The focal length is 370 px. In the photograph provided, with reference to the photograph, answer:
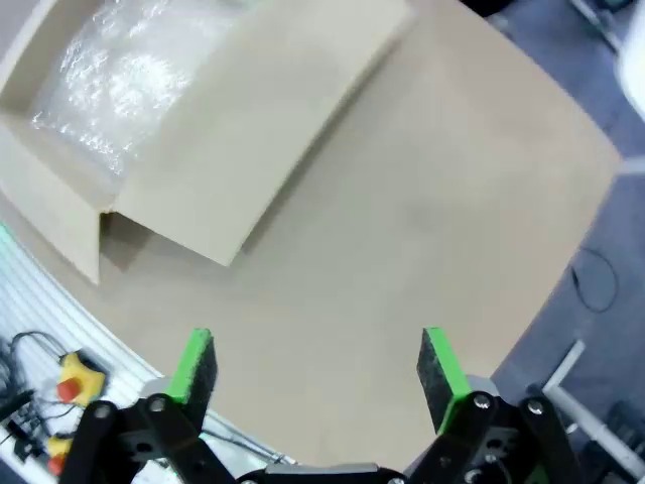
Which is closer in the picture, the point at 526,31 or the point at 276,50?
the point at 276,50

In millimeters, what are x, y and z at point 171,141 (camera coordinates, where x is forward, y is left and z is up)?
(295, 135, 95)

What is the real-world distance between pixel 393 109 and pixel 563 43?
1.394m

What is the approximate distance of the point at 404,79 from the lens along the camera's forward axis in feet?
1.218

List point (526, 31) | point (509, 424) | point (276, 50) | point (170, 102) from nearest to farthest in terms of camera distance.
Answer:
point (509, 424), point (276, 50), point (170, 102), point (526, 31)

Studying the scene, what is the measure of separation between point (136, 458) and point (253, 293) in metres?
0.320

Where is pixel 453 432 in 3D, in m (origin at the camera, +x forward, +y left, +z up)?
(0.082, -0.034, -0.047)

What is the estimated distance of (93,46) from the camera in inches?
14.00

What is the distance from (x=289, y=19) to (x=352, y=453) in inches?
19.87

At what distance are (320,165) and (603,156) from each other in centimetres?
38.0

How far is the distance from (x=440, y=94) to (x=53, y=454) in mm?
970

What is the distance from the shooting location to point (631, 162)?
0.639m

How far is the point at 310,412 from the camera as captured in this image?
421 mm

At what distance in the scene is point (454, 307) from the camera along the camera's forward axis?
401mm

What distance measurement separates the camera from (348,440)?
425 mm

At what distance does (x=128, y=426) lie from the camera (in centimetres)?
8.4

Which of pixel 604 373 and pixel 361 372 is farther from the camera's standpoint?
pixel 604 373

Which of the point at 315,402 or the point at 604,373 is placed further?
the point at 604,373

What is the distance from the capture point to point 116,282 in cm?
40.7

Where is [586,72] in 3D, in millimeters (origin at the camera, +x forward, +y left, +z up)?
(1130, -1124, 755)

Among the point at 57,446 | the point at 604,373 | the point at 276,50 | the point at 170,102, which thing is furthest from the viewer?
the point at 604,373

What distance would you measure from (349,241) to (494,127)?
0.712 feet

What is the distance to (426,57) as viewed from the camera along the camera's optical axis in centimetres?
36.7
